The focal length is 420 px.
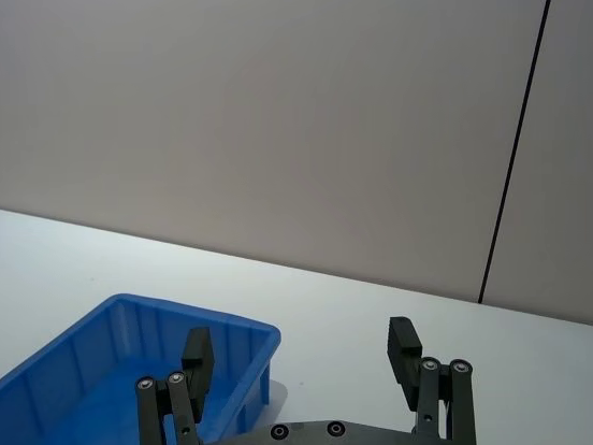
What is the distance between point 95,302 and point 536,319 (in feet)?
1.803

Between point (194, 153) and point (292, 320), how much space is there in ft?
0.954

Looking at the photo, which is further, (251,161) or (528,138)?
(251,161)

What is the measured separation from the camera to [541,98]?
0.456 m

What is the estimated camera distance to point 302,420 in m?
0.368

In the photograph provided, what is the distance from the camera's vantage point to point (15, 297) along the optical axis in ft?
1.749

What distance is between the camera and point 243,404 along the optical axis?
29.8 centimetres

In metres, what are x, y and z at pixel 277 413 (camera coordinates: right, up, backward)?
(-0.017, -0.170, -0.375)

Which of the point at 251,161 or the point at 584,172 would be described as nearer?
the point at 584,172

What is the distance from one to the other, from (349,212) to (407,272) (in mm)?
114

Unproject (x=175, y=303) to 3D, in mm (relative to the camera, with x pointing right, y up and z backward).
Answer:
(-116, -78, -403)

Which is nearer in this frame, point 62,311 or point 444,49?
point 444,49

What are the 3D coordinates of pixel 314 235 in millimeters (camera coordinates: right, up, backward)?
(25, -19, -608)

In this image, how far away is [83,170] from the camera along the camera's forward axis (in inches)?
28.02

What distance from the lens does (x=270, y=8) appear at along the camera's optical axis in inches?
20.44

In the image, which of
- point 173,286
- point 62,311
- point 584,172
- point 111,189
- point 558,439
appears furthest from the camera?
point 111,189

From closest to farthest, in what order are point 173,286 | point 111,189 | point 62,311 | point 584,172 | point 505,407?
point 505,407 → point 584,172 → point 62,311 → point 173,286 → point 111,189

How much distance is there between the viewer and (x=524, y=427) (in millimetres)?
367

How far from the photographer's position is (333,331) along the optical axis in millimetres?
488

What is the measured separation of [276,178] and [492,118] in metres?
0.281

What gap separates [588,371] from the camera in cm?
43.6

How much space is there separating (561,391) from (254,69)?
0.500 metres

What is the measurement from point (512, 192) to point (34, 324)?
0.579 m
